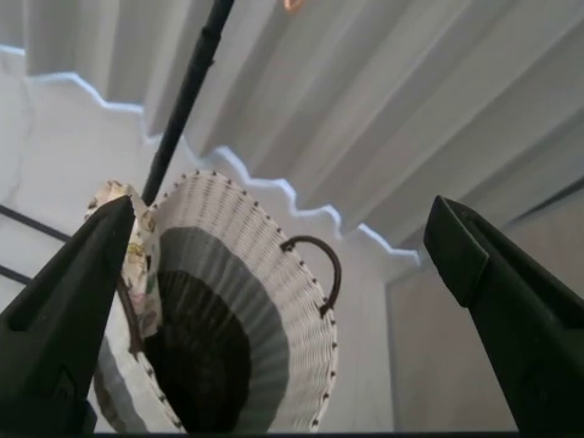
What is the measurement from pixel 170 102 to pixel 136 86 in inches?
5.65

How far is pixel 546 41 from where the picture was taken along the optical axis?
96.4 cm

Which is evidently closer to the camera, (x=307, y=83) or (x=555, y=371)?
(x=555, y=371)

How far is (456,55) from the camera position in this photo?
3.281 feet

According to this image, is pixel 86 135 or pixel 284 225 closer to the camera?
pixel 86 135

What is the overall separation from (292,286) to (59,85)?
3.458ft

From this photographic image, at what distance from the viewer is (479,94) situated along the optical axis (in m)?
1.07

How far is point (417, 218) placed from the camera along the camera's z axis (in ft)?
4.74

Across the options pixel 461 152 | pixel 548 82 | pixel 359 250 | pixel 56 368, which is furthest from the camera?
pixel 359 250

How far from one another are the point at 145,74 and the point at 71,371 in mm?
1251

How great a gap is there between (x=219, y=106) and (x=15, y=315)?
1.14 meters

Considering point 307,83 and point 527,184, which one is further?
point 527,184

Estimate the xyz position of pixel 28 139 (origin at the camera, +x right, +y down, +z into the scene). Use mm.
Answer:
(-754, -229, 1046)

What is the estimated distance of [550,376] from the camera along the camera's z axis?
12.5 centimetres

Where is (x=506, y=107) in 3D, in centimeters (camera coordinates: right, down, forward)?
(56.8, -29.7, 110.2)

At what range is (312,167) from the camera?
1.33m

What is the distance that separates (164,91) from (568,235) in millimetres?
1155

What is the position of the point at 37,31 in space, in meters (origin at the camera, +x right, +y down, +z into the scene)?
(-0.750, -0.555, 1.075)

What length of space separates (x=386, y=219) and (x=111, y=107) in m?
1.04

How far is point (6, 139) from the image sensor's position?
1.01 m

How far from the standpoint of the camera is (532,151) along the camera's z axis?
120.3 centimetres

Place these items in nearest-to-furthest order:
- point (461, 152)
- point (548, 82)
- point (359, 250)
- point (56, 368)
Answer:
point (56, 368), point (548, 82), point (461, 152), point (359, 250)

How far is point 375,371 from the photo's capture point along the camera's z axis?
1.23 m
